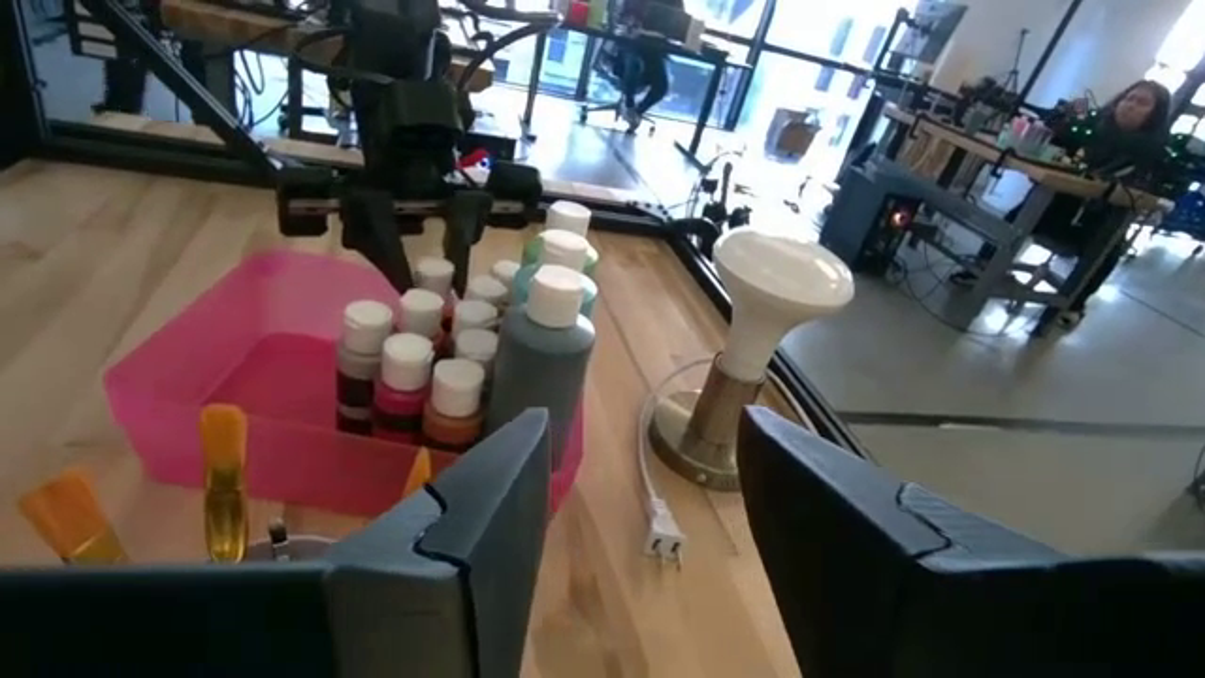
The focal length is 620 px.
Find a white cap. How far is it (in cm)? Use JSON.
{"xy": [458, 379], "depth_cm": 32.2}
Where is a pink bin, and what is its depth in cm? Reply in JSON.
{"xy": [240, 351], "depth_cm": 44.0}
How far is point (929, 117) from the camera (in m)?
3.455
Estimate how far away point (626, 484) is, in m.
0.430
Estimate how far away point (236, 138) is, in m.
0.665
